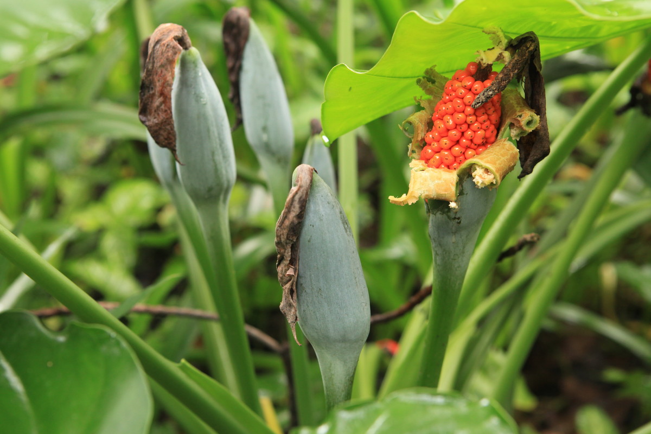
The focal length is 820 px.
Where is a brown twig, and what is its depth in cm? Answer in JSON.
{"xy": [174, 313], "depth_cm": 47.5}
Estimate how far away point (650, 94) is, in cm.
45.8
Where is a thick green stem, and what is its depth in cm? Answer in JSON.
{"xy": [230, 299], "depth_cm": 44.1}
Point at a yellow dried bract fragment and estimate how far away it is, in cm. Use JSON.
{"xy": [428, 184], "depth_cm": 32.3}
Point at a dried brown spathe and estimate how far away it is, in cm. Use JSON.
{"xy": [292, 242], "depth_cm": 32.9}
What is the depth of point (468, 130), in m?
0.325
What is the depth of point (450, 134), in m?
0.326
